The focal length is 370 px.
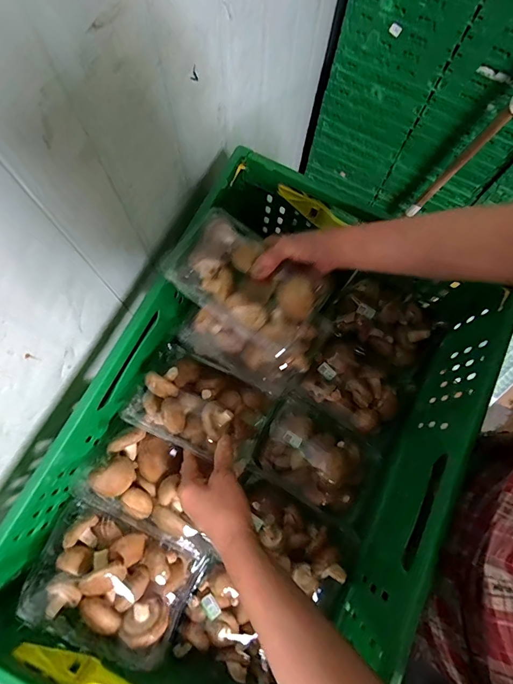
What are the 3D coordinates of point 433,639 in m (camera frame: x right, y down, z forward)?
(0.237, 0.397, 0.496)

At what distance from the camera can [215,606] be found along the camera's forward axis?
1.487ft

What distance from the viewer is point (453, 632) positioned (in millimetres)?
448

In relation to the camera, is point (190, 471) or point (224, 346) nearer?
point (190, 471)

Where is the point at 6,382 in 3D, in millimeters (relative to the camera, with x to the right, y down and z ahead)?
(-225, 36, 334)

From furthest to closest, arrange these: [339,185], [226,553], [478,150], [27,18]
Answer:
[339,185] → [478,150] → [226,553] → [27,18]

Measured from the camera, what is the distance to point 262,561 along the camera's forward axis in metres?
0.339

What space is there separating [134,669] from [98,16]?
56.6 cm

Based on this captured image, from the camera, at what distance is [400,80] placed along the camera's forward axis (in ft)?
2.186

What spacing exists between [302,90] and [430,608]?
848mm

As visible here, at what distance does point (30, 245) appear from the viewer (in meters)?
0.286

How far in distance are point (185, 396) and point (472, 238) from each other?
0.357m

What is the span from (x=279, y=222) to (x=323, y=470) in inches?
14.49

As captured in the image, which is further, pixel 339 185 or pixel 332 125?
pixel 339 185

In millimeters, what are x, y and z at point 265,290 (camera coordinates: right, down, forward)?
(11, -58, 419)

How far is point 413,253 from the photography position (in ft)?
1.258

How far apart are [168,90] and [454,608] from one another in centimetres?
64.2

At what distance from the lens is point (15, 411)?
0.366 m

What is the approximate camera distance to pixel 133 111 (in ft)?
1.043

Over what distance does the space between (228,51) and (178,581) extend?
0.608 m

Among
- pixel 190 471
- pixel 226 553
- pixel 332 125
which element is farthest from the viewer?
pixel 332 125

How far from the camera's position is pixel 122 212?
1.219 feet

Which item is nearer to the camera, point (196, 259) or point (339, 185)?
point (196, 259)
